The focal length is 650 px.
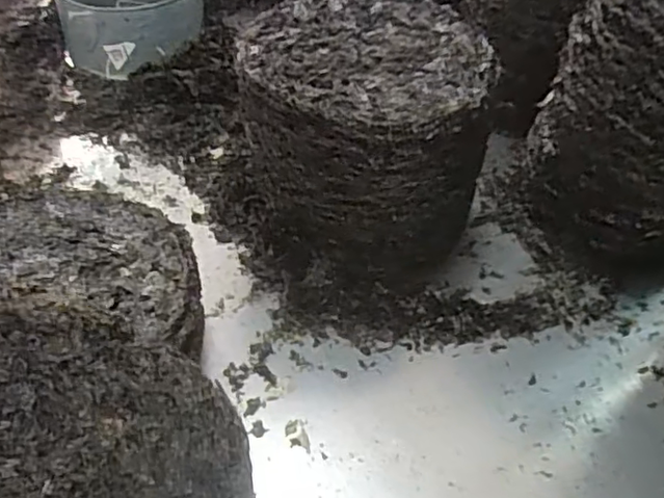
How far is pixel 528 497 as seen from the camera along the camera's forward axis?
1.550ft

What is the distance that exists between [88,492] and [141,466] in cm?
2.9

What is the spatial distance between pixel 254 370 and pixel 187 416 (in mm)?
179

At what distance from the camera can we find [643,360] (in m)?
0.565

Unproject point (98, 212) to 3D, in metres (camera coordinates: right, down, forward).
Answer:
(-0.192, -0.030, 0.513)

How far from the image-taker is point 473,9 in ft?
2.370

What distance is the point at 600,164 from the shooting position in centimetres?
57.3

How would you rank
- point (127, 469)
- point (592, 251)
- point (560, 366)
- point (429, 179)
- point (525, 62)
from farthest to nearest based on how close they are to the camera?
point (525, 62)
point (592, 251)
point (560, 366)
point (429, 179)
point (127, 469)

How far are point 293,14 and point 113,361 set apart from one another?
34.3cm

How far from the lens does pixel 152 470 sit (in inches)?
12.74

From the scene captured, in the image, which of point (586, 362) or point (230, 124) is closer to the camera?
point (586, 362)

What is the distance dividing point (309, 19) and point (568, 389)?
1.212 feet

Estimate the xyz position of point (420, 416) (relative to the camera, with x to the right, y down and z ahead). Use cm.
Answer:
(6.7, 13.1, 50.7)

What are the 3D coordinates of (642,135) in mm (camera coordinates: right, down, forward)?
(236, -86, 525)

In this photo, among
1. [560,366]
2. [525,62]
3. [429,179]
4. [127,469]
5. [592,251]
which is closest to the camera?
[127,469]

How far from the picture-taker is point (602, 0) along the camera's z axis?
520 millimetres

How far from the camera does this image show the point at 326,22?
1.780 ft

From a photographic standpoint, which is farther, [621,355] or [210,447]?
[621,355]

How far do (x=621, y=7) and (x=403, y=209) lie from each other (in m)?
0.213

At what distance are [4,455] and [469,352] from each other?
375 millimetres

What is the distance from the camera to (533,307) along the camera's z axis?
1.943 feet

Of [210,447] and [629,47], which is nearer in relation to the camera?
[210,447]

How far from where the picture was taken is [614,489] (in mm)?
485
